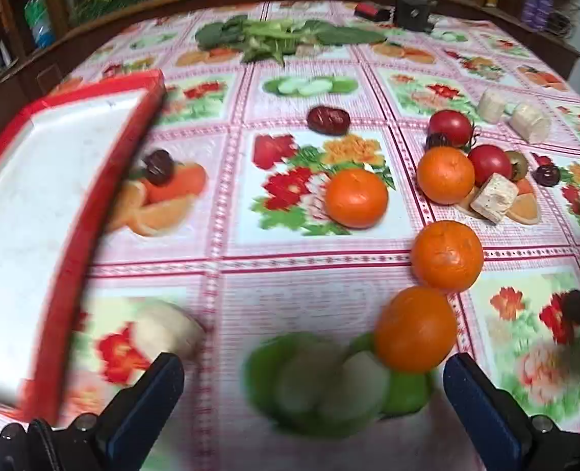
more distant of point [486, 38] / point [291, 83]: Point [486, 38]
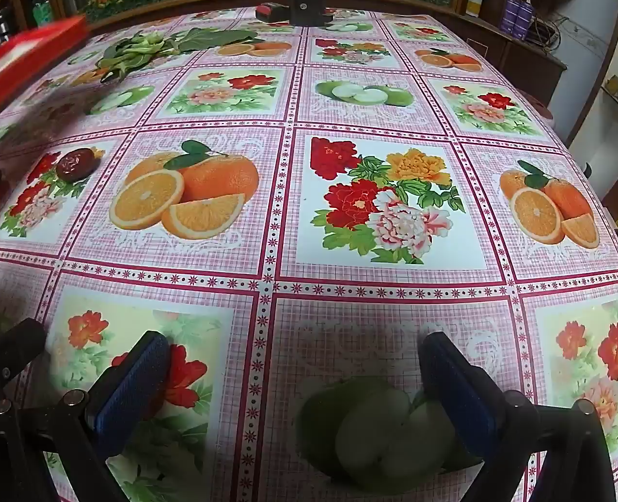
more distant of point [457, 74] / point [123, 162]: Point [457, 74]
